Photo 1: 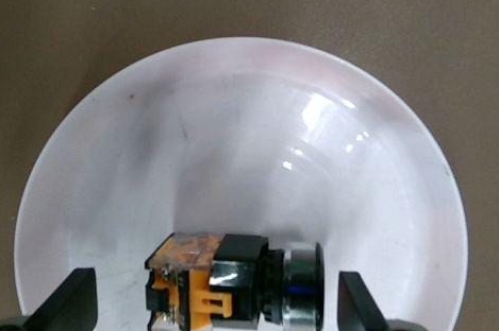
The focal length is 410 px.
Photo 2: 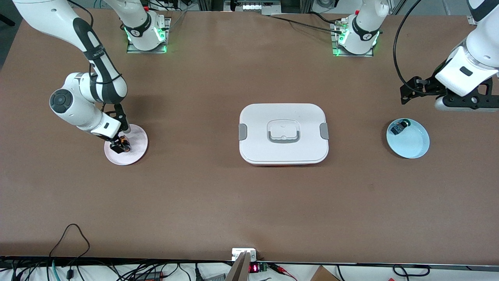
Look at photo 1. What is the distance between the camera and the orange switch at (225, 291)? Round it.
In camera coordinates, the orange switch at (225, 291) has a depth of 0.15 m.

